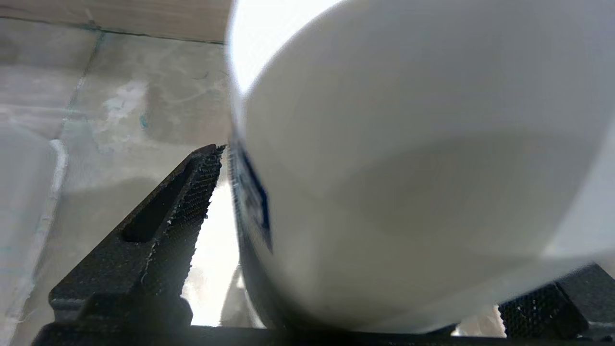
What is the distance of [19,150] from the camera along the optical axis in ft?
0.728

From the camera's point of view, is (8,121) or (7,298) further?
(8,121)

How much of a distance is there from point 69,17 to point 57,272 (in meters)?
0.273

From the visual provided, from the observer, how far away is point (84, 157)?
0.272m

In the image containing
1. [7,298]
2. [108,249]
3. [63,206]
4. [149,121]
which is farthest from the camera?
[149,121]

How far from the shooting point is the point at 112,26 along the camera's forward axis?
0.341 m

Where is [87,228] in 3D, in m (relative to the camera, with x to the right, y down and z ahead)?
(-0.178, 0.044, 0.246)

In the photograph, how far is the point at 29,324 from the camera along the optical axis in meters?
0.211

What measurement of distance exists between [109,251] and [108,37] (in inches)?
14.32

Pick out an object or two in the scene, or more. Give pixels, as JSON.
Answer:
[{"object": "bottle", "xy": [408, 182]}]

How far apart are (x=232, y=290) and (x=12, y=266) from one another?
15.1 cm

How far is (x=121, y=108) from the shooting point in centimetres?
30.1

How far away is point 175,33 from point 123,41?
2.22 inches

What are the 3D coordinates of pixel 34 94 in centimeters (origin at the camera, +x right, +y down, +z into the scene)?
(-26.4, -7.6, 29.3)

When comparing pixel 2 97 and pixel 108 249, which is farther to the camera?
pixel 2 97

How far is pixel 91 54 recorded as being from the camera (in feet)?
1.068

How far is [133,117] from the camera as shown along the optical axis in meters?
0.299

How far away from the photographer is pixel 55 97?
295 mm
